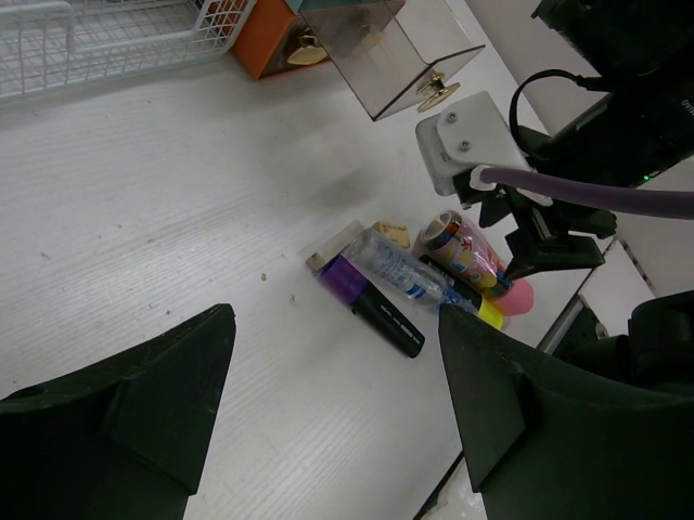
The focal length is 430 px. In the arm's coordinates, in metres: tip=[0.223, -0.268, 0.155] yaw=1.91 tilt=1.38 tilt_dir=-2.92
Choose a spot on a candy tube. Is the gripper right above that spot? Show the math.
Candy tube: pixel (468, 251)
Going straight down, the gripper lands at: (213, 383)
Gap right in the picture ≈ 0.203 m
Gap up in the picture ≈ 0.131 m
Picture right, in the arm's axes = (cos(yaw), sin(yaw)) = (cos(1.91), sin(1.91)) = (-0.333, 0.943)
Picture up, in the arm's axes = (-sin(yaw), cos(yaw)) = (-0.943, -0.333)
Move = gap right * picture right + gap up * picture up = 0.203 * (-0.333, 0.943) + 0.131 * (-0.943, -0.333) = (-0.191, 0.148) m
Target = tip + move = (0.223, -0.268) + (-0.191, 0.148) = (0.032, -0.120) m
Distance to move = sqrt((-0.191)^2 + 0.148^2) = 0.242 m
Lined up (within 0.02 m)? 0.242 >= 0.02, so no
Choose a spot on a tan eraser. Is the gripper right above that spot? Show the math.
Tan eraser: pixel (387, 232)
Going straight down, the gripper lands at: (213, 383)
Gap right in the picture ≈ 0.131 m
Gap up in the picture ≈ 0.142 m
Picture right, in the arm's axes = (cos(yaw), sin(yaw)) = (cos(1.91), sin(1.91)) = (-0.333, 0.943)
Picture up, in the arm's axes = (-sin(yaw), cos(yaw)) = (-0.943, -0.333)
Move = gap right * picture right + gap up * picture up = 0.131 * (-0.333, 0.943) + 0.142 * (-0.943, -0.333) = (-0.178, 0.076) m
Target = tip + move = (0.223, -0.268) + (-0.178, 0.076) = (0.045, -0.192) m
Distance to move = sqrt((-0.178)^2 + 0.076^2) = 0.194 m
Lined up (within 0.02 m)? 0.194 >= 0.02, so no
